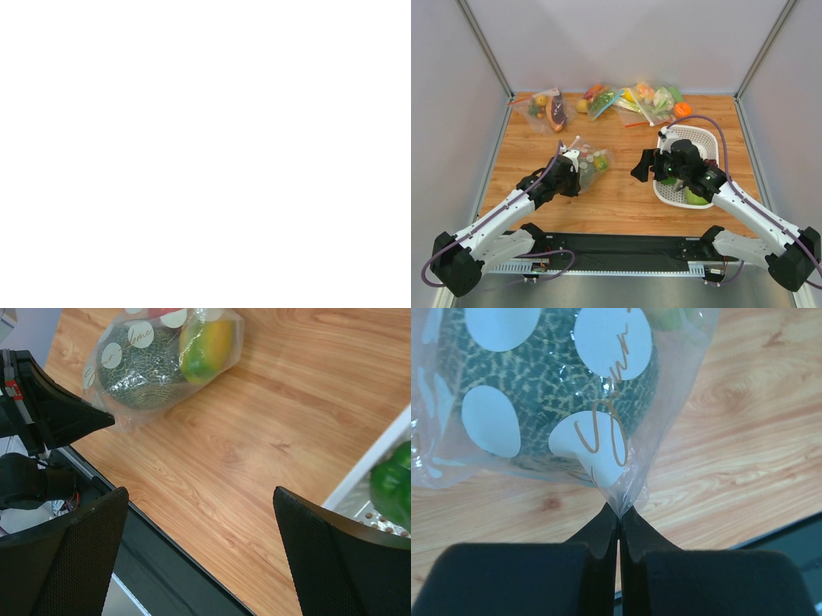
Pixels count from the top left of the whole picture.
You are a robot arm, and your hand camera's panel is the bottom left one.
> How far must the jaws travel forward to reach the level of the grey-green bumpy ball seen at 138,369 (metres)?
0.17 m
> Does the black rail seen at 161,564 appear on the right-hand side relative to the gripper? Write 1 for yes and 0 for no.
0
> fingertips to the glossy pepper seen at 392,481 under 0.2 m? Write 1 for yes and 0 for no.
1
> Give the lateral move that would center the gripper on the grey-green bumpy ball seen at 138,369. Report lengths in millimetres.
left: 70 mm
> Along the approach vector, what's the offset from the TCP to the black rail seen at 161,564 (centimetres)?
5 cm
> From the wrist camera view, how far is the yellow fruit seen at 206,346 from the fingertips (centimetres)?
19 cm
